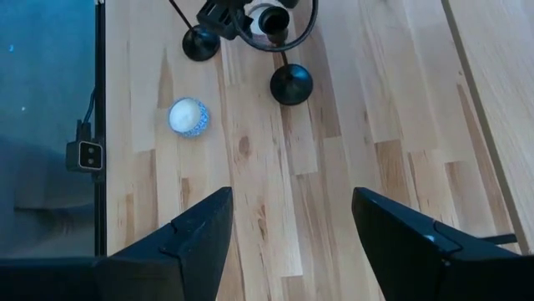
In the image from the wrist camera, what shift lines the gripper up on the candle stick holder at <201, 42>? In cm, please. -> Shift it 13.3 cm to the left and 7.0 cm up.
If I wanted my jaws lined up with the blue-patterned tealight, how far would I slide sideways? In cm, please. -> Approximately 14.6 cm to the left.
How far forward along the gripper's pointing direction does the candle stick holder at <201, 42> sit relative to the gripper's fingertips? In cm, please. -> Looks like 40.4 cm.
How far to go forward till I'm level with the blue-patterned tealight? In cm, please. -> Roughly 33.0 cm.
